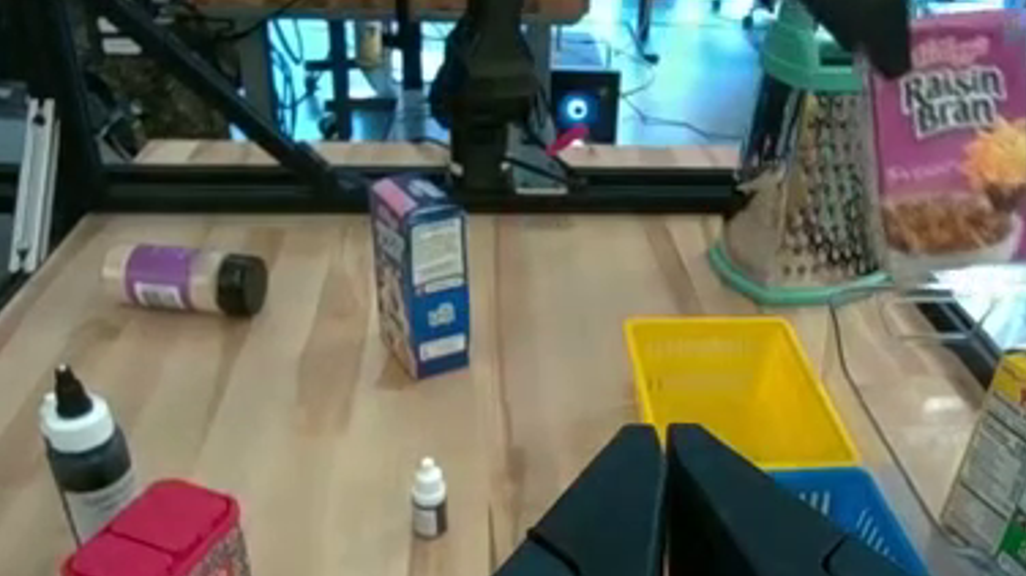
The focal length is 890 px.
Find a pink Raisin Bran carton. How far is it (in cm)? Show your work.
Position in the image: (956, 107)
Opposite edges: (945, 14), (963, 262)
Span in the image = √((963 − 945)² + (262 − 14)²) = 249 px
True span ≈ 11.6 cm
Depth = focal length × true span ÷ span in the image = 890 × 11.6 ÷ 249 = 41.5 cm
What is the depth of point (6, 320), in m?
0.645
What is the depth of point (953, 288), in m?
0.747
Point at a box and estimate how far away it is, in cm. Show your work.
Position in the image: (416, 217)
Opposite edges: (416, 175), (425, 374)
Span in the image = √((425 − 416)² + (374 − 175)²) = 199 px
True span ≈ 13.4 cm
Depth = focal length × true span ÷ span in the image = 890 × 13.4 ÷ 199 = 59.9 cm
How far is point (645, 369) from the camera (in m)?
0.548
